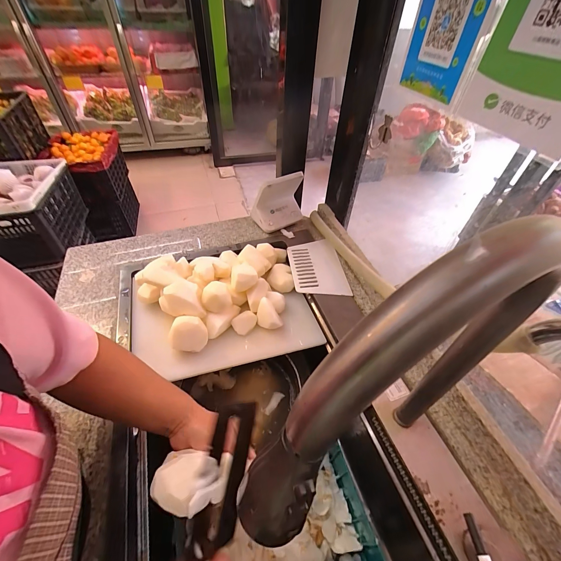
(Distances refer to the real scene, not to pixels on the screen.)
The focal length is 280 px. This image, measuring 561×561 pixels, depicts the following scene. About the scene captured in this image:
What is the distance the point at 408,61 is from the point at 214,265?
0.492 metres

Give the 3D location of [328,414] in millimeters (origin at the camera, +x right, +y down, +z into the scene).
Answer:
(23, 63, 133)

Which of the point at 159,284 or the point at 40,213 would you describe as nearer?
the point at 159,284

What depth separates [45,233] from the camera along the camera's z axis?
1360 millimetres

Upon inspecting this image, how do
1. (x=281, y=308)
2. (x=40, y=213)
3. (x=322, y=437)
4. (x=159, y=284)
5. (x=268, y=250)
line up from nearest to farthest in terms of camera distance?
(x=322, y=437) < (x=159, y=284) < (x=281, y=308) < (x=268, y=250) < (x=40, y=213)

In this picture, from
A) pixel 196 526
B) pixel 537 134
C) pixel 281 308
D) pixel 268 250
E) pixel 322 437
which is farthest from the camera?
pixel 268 250

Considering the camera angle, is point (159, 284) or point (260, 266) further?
point (260, 266)

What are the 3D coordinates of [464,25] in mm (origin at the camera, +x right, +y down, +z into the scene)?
(218, -302, 334)

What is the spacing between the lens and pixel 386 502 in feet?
1.912

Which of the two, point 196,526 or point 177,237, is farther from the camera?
point 177,237

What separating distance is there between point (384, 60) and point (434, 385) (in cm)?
51.4

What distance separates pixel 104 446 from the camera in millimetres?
416

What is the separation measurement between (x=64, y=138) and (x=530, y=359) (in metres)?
2.778

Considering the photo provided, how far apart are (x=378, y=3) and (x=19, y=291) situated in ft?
2.360

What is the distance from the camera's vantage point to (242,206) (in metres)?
2.585

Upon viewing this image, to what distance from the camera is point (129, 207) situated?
2193mm

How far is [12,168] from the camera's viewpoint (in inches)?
59.95

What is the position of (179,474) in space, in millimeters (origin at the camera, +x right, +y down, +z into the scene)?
(-110, 210, 305)

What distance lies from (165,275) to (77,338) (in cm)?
25.6

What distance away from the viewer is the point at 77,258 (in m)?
0.693

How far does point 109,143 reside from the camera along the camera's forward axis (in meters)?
1.940

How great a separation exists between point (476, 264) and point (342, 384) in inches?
2.88

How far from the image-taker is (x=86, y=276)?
66.0cm
